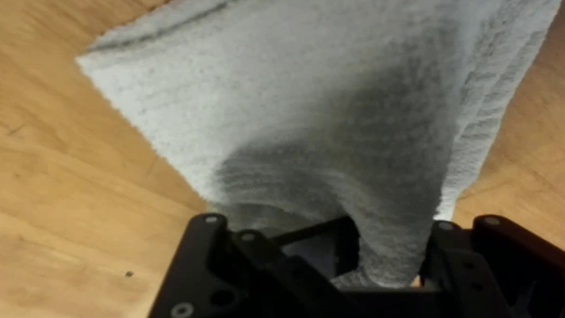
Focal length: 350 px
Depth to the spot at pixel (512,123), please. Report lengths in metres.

Somewhere near 0.158 metres.

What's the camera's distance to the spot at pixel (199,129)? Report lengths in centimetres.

The spot at pixel (199,129) sits about 14.6 centimetres away.

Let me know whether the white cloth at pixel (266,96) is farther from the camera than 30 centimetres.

No.

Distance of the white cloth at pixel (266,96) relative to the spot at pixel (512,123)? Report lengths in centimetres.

Around 11.3 centimetres, point to point.

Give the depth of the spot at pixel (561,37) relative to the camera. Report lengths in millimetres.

134 millimetres.

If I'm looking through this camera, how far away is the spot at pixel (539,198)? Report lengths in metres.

The spot at pixel (539,198) sits about 0.191 metres away.

